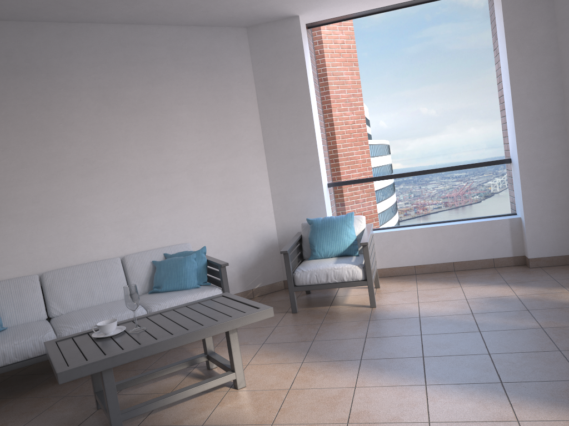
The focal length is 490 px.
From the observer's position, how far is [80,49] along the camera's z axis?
175 inches

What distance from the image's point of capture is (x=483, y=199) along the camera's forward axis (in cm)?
527

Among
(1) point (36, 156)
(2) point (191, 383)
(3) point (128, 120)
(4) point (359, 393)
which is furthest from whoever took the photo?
(3) point (128, 120)

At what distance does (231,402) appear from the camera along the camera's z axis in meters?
2.92

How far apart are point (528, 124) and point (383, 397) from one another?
333cm

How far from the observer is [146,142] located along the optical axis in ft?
15.6

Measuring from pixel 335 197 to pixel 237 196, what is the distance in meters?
1.16

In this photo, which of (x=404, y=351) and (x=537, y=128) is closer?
(x=404, y=351)

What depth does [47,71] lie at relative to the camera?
4314 millimetres

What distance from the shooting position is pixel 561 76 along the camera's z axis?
4654 millimetres

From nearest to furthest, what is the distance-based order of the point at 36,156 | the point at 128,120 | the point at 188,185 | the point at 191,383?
the point at 191,383 < the point at 36,156 < the point at 128,120 < the point at 188,185

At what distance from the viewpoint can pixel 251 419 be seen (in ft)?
8.81

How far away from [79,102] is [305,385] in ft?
10.5

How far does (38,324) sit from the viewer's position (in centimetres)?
384

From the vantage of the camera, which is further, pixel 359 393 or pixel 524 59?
pixel 524 59

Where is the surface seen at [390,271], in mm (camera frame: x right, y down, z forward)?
(1160, 642, 5399)

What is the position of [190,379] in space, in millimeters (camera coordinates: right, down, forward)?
(-643, 1136, 3363)

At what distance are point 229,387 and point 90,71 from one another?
3108 millimetres

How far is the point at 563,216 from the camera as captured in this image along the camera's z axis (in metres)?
4.79

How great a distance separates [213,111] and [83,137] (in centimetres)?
131

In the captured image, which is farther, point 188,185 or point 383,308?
point 188,185

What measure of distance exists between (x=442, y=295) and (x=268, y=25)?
3.28 meters

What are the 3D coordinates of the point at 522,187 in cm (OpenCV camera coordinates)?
(234, -25, 485)
